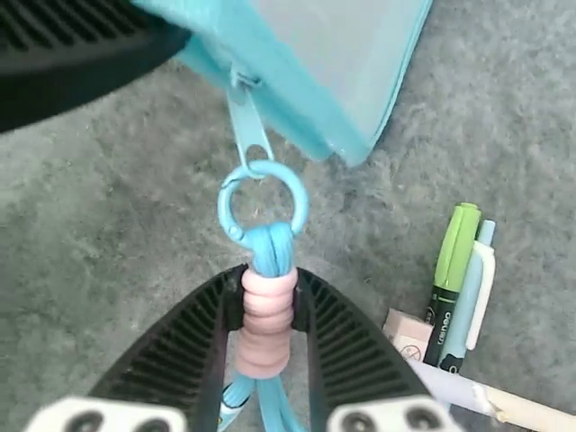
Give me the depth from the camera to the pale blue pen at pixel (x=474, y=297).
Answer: approx. 183 mm
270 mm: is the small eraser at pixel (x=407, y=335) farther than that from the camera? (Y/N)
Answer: N
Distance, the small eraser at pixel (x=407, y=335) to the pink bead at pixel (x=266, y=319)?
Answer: approx. 81 mm
